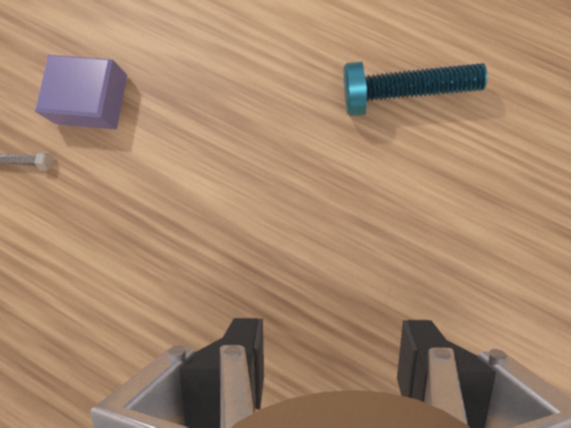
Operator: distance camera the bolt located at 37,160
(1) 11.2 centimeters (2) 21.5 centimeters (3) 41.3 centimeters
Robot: 2
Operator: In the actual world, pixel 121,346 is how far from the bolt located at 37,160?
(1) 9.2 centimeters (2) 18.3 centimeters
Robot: 1
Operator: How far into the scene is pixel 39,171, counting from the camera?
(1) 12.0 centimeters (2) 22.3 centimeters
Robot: 2
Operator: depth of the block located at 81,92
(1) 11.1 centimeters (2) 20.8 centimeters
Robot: 2
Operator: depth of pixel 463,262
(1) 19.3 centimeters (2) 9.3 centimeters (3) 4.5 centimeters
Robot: 1
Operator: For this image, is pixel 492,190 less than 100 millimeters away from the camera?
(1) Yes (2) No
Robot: 2
